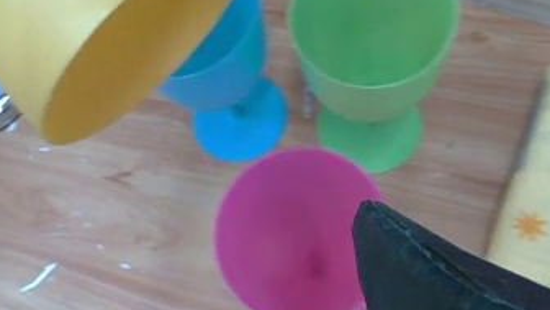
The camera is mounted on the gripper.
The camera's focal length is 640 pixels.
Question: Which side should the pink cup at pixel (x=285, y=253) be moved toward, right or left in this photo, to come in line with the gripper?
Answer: Left.

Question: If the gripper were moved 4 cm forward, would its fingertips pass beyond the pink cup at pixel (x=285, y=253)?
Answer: Nope.

